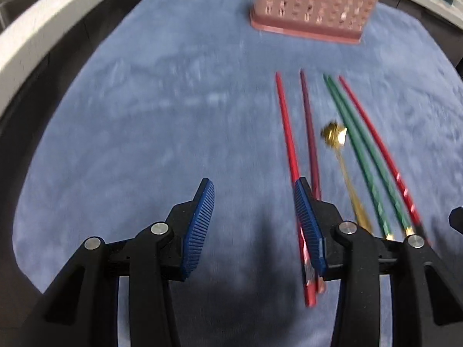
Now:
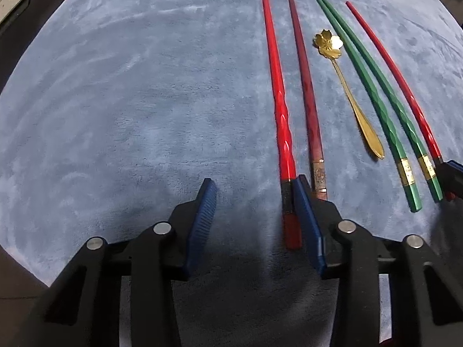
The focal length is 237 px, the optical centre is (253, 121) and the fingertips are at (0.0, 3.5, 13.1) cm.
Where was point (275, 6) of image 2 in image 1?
[288, 94]
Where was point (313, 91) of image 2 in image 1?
[319, 183]
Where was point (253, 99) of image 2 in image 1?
[271, 195]
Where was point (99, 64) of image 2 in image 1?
[136, 155]
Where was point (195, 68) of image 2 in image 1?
[222, 167]
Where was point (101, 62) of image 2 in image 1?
[137, 153]
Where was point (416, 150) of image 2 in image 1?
[401, 224]
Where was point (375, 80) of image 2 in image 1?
[372, 165]
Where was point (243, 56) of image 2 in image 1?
[262, 154]
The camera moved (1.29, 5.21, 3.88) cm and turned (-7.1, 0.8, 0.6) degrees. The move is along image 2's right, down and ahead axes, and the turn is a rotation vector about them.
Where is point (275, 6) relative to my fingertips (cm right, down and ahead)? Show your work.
Match in image 1: (288, 94)
Lens distortion: too large to triangulate
Depth ~ 21.4 cm
Right of the camera ~ 2.3 cm
Down from the camera ~ -11.4 cm
Offset = (right, down, depth) - fingertips = (2.3, -11.4, 21.4) - (0.0, 3.5, 13.1) = (2.3, -14.9, 8.3) cm
Between the fingers? no
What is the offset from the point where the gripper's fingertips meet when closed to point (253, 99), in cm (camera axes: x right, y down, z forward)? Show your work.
Match in image 1: (271, 195)
Lens distortion: small
With the camera's turn undone = (271, 195) rotated by (7.1, -0.8, -0.6) degrees = (268, 164)
Parallax in y = 164 - 99 = 65 px
Pixels from centre = 164 - 121 = 43 px
Depth = (focal length * move down - pixels from centre * move ahead) / parallax = (237 * 5.21 - 43 * 3.88) / 65 = (1234.77 - 166.84) / 65 = 1067.93 / 65 = 16.4 cm
Right of the camera = (x - centre x) * depth / focal length = (253 - 253) * 16.4 / 237 = 0.0 cm
Down from the camera = (y - centre y) * depth / focal length = (99 - 121) * 16.4 / 237 = -1.5 cm
Offset = (right, down, depth) - fingertips = (0.0, -1.5, 16.4) - (0.0, 3.5, 13.1) = (0.0, -5.0, 3.3) cm
Between the fingers? no
